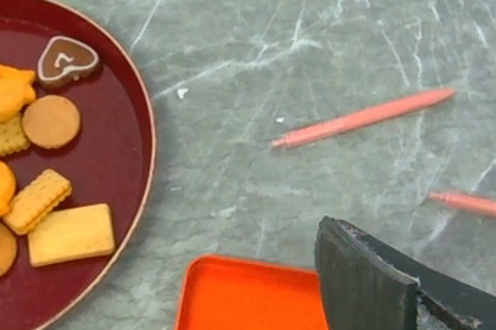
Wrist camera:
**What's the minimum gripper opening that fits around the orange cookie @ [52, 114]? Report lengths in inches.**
1.6 in

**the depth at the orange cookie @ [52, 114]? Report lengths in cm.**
45.4 cm

